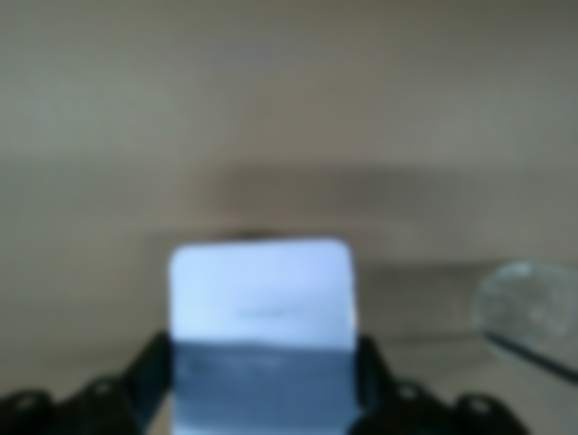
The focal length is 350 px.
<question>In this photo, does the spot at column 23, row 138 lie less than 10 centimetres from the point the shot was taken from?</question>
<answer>nope</answer>
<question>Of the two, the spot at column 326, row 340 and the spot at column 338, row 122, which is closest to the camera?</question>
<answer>spot at column 326, row 340</answer>
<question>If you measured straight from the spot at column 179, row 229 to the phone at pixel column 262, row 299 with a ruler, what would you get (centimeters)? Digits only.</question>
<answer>7.5</answer>
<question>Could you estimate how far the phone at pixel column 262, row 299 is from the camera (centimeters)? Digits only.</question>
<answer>14.0</answer>
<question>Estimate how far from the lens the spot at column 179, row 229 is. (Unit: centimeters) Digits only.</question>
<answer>18.9</answer>
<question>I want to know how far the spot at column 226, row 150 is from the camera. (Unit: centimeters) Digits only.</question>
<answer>18.6</answer>
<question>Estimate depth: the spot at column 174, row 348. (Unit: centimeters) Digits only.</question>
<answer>14.1</answer>
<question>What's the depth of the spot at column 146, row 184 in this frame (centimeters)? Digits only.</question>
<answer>18.4</answer>
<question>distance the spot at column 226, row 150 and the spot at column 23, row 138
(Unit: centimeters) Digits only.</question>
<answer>10.2</answer>
